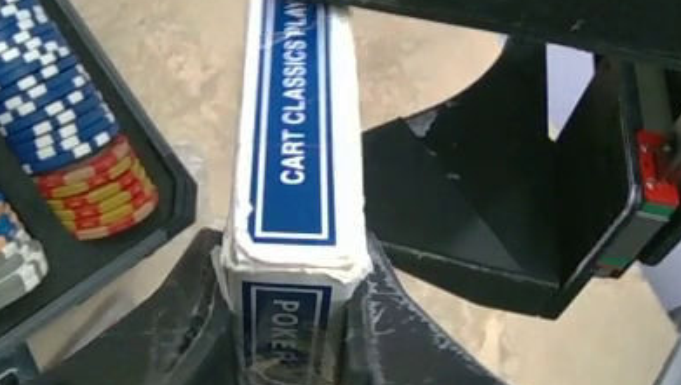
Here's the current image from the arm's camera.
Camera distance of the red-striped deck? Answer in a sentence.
I can't spot any red-striped deck.
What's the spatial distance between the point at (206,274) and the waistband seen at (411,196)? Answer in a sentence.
I don't see the waistband anywhere in the frame.
